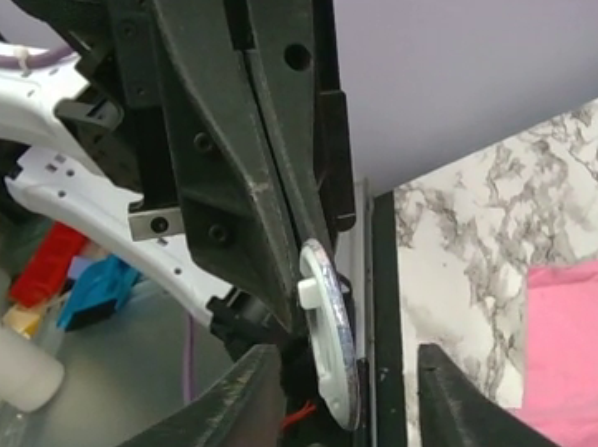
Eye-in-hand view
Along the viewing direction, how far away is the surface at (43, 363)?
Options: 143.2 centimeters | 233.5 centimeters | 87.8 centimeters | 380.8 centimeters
87.8 centimeters
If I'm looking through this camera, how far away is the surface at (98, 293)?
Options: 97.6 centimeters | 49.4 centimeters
97.6 centimeters
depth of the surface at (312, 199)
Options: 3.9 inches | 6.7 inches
6.7 inches
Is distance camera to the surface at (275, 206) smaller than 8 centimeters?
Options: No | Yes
No
